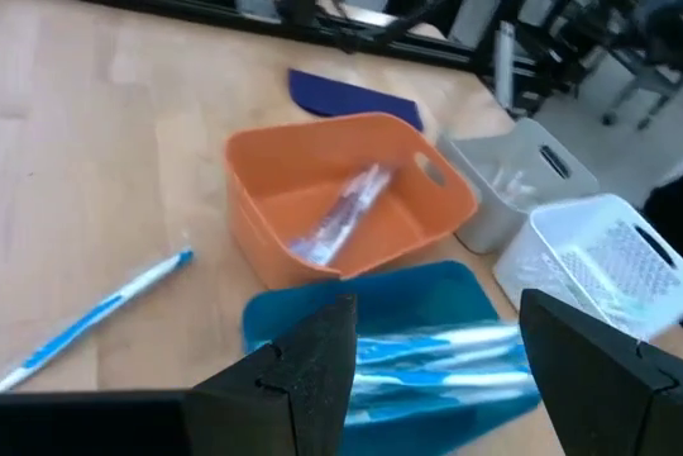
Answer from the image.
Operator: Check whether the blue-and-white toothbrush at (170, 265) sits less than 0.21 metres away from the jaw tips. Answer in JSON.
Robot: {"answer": false}
